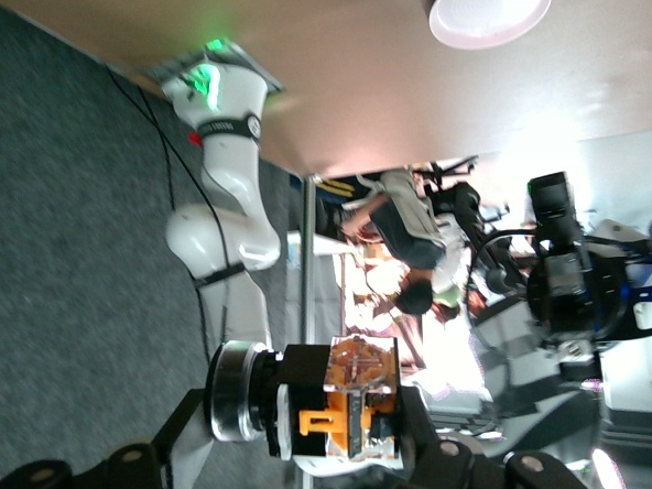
viewer distance to pixel (152, 290):
1012 mm
viewer distance to the orange switch @ (356, 414):
136 mm
viewer distance to pixel (161, 448):
119 mm
viewer distance to pixel (625, 57):
851 mm
